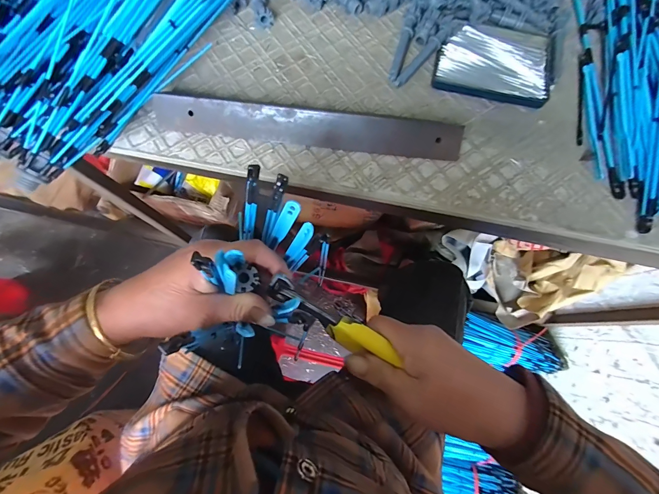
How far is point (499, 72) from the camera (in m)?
0.351
